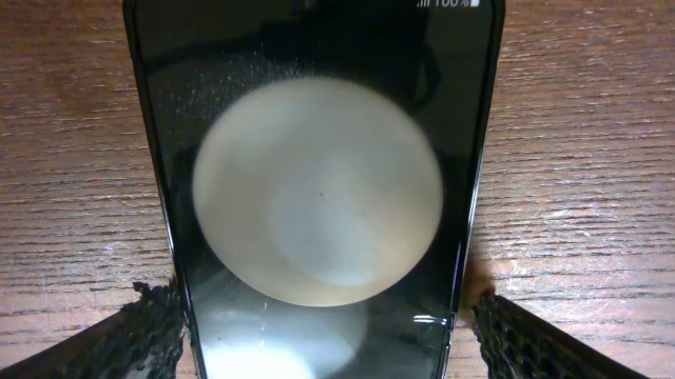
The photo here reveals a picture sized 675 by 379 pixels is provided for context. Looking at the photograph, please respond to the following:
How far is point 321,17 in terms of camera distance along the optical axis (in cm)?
7.0

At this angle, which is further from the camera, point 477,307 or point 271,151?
point 477,307

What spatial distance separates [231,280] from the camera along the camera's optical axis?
3.52 inches

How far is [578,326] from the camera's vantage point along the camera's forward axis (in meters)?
0.099

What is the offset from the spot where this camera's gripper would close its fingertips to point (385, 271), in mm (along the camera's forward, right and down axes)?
(-9, 13, -13)

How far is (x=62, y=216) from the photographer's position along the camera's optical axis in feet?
0.296

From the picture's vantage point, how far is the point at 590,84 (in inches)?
3.00

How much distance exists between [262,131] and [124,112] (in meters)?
0.035

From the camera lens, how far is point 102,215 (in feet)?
0.295

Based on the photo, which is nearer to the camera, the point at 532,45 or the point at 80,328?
the point at 532,45

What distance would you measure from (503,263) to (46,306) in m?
0.133

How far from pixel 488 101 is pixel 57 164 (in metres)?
0.105

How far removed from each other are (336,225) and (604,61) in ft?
0.229

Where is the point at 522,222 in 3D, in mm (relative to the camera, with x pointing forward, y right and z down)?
(88, 48, 8)

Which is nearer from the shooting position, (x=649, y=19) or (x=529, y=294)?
(x=649, y=19)

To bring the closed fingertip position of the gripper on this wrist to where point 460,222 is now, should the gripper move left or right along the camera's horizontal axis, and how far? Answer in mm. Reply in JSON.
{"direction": "right", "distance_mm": 32}

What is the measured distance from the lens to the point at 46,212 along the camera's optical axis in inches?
3.53

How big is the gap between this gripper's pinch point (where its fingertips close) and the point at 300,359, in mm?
18

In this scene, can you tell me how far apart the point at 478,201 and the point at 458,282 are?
23 millimetres

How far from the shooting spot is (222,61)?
0.073m

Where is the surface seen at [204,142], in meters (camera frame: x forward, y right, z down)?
(0.077, -0.030, -0.011)

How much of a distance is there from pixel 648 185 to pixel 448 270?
53mm

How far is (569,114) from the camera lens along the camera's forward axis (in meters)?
0.079

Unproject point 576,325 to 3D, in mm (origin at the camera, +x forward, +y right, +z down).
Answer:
(99, 70, 40)
